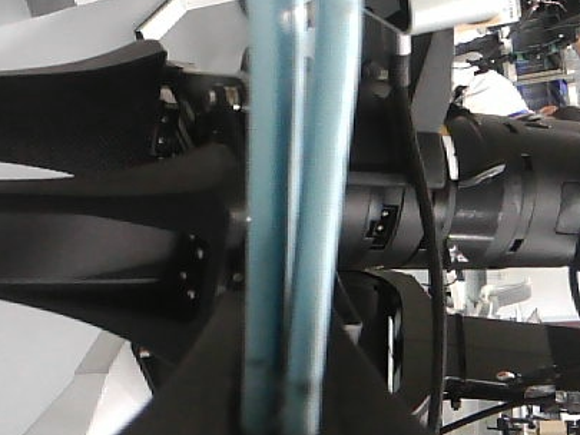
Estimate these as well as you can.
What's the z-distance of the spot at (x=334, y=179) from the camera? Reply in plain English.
The camera is separated from the spot at (x=334, y=179) by 0.083 meters.

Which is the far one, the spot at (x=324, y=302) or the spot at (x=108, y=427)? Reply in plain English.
Of the spot at (x=324, y=302) and the spot at (x=108, y=427), the more distant from the viewpoint is the spot at (x=108, y=427).

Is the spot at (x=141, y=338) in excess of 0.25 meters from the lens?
No

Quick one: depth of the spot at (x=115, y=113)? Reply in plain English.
From the viewpoint of this photo, the spot at (x=115, y=113) is 0.234 meters away.

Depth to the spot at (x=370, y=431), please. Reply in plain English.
Along the camera's viewing axis, the spot at (x=370, y=431) is 0.080 meters out.

